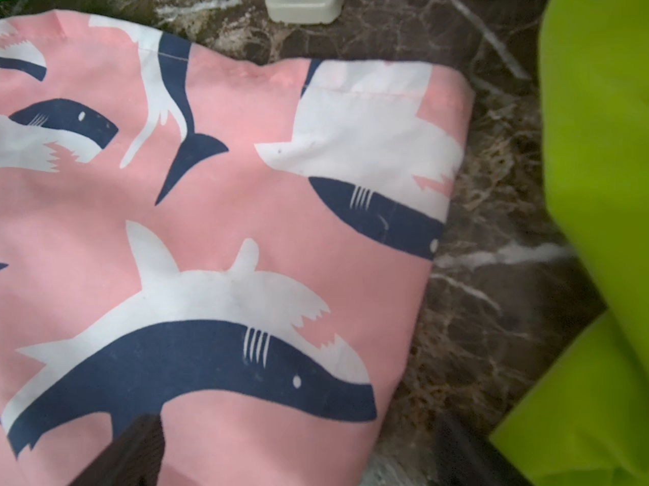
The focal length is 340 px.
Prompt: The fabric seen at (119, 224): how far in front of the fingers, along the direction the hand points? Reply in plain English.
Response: About 7.2 cm along the axis.

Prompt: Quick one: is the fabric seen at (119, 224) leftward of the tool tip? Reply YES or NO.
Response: YES

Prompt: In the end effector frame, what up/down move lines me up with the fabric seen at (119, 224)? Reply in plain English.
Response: Estimate: 2.7 cm up.

